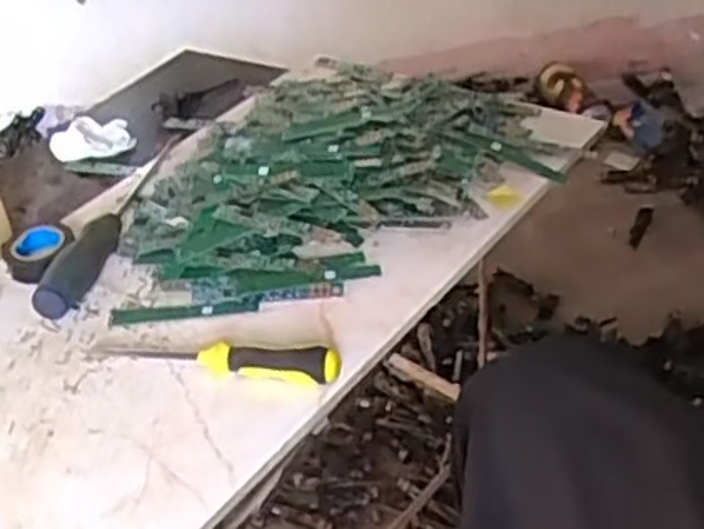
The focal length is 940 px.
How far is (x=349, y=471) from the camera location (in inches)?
39.96

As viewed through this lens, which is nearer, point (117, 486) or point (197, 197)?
point (117, 486)

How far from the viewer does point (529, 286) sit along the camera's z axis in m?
1.160

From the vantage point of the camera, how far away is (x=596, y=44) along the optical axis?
1.277 meters

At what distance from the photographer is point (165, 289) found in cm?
61.5

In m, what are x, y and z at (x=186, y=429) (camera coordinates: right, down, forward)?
(-0.094, 0.094, 0.527)

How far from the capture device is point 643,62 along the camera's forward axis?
4.163ft

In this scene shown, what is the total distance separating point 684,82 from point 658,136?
0.073 metres

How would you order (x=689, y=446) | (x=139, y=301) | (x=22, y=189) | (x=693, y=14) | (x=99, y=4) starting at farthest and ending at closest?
(x=99, y=4) > (x=693, y=14) > (x=22, y=189) > (x=139, y=301) > (x=689, y=446)

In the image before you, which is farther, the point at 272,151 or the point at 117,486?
the point at 272,151

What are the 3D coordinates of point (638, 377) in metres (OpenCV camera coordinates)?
(0.156, 0.062, 0.524)

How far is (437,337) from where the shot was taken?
106.8 centimetres

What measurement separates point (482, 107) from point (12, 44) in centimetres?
94.5

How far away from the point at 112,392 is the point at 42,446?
51mm

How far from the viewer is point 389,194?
64.9 centimetres

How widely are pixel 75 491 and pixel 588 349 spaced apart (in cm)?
29.5

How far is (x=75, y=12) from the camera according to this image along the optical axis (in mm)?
1365

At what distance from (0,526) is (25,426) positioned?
0.233 ft

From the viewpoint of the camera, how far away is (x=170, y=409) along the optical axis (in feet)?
1.767

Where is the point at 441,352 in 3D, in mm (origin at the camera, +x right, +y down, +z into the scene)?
(100, 99, 1060)

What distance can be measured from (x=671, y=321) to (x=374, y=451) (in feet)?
1.228

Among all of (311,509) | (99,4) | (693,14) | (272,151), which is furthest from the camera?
(99,4)

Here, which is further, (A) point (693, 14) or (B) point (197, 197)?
(A) point (693, 14)
